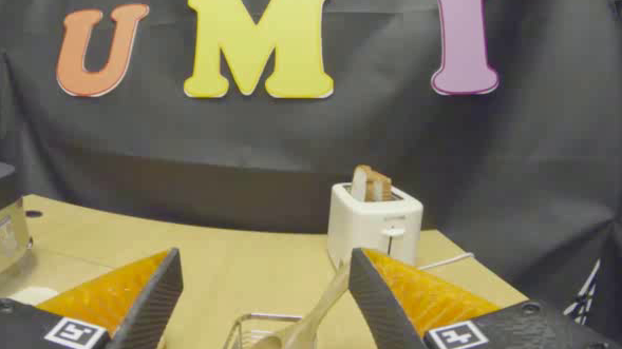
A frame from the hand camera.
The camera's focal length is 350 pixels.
Which one's further back, the surface at (x=313, y=90) or the surface at (x=441, y=270)?
Answer:
the surface at (x=313, y=90)
For my depth test, please say which of the surface at (x=299, y=45) and the surface at (x=12, y=158) is the farther object.
Answer:
the surface at (x=12, y=158)
How far is the surface at (x=498, y=134) from where the picture was taken? In millimetres, please.
Answer:
670 mm
How far does the surface at (x=478, y=141) lie from the point of view of this shot? In millimetres, please.
Answer:
691 mm
